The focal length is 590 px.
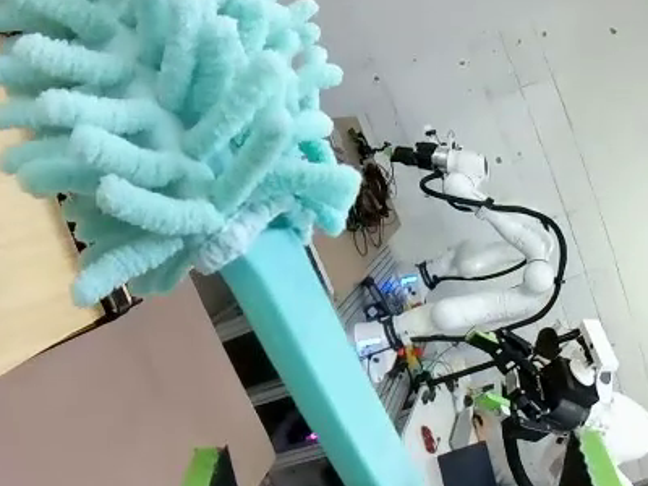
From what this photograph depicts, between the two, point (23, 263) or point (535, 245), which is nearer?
point (23, 263)

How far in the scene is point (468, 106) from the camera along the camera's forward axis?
3262 millimetres

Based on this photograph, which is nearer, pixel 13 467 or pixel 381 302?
pixel 13 467

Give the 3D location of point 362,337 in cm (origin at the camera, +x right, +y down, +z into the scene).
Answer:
(12.8, 32.2, 198.7)

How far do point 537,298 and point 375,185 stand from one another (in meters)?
0.977

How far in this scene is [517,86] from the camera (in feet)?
10.336

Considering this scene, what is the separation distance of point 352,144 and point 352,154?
76mm

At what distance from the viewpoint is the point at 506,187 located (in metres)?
3.300

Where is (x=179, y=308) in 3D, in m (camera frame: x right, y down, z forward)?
(-0.244, 0.105, 0.964)

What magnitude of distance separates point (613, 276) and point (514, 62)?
1394 mm

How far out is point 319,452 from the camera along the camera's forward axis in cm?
205.9

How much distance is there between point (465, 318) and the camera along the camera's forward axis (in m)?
1.856

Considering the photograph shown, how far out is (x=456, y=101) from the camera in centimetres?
327.7

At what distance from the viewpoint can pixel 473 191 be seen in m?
1.816

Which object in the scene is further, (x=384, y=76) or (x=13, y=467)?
(x=384, y=76)

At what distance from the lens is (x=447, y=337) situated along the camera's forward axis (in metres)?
1.897

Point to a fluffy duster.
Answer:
[154, 120]

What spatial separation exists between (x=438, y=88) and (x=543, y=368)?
2821mm
